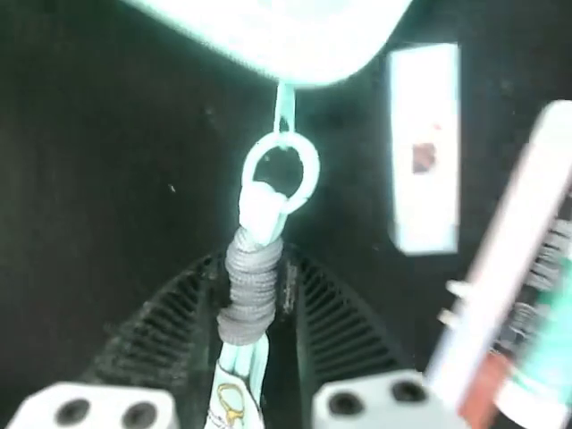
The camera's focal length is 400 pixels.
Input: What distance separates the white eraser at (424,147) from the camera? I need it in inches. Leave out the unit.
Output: 4.7
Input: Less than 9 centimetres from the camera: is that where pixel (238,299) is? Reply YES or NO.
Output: NO
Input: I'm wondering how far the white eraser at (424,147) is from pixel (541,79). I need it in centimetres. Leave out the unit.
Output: 4.6
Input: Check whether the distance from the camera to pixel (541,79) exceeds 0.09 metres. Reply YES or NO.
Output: YES
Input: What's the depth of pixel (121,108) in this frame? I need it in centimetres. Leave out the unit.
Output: 14.0
